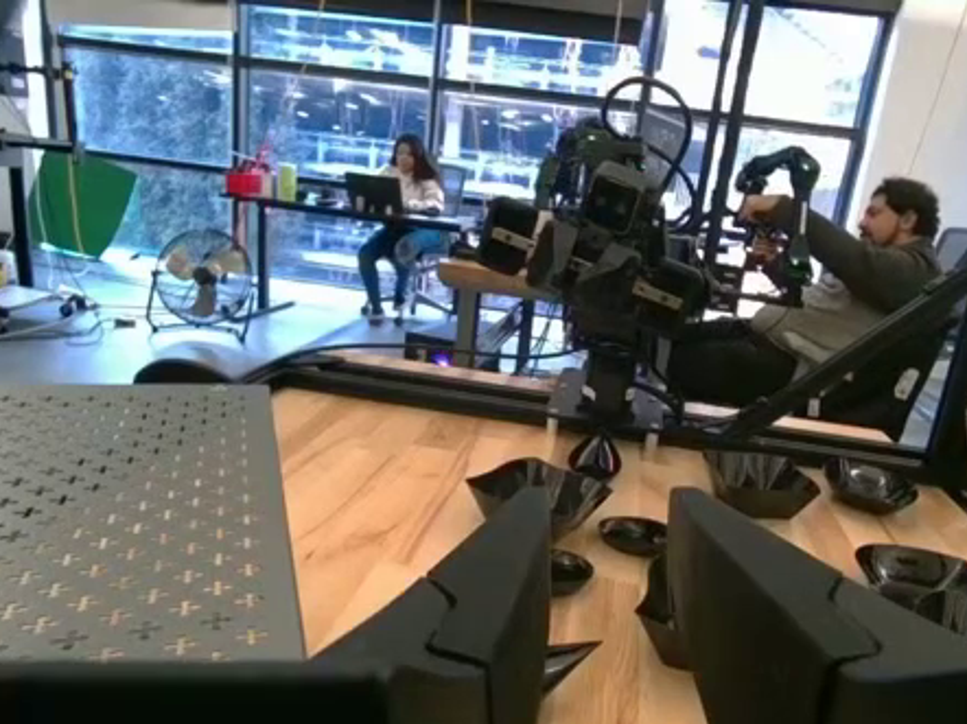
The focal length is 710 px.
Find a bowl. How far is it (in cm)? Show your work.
Position in the image: (760, 482)
Endpoints: (715, 483), (819, 488)
Size in the image = √((819 − 715)² + (488 − 483)²) = 104 px
Real size ≈ 9.5 cm
Distance = focal length × real size / size in the image = 710 × 9.5 / 104 = 64.9 cm
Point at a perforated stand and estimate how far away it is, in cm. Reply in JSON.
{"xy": [66, 515], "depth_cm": 22.2}
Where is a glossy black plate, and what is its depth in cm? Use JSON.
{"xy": [874, 491], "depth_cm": 66.4}
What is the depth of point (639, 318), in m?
0.603
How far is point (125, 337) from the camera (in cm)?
387.9
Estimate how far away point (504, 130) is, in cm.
425.0
